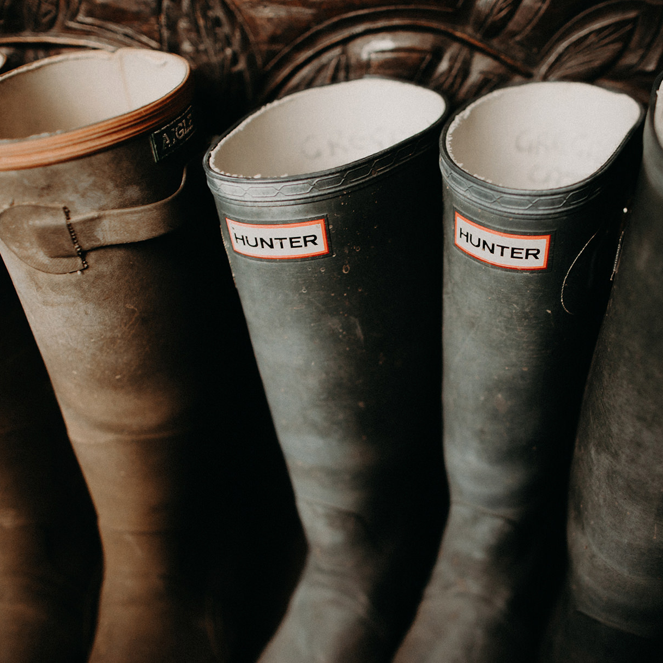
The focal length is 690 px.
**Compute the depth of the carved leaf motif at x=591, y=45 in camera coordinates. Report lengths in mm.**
434 millimetres

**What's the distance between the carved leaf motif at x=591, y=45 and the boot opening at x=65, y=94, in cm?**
34.4 centimetres

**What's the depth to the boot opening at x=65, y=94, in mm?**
459 millimetres

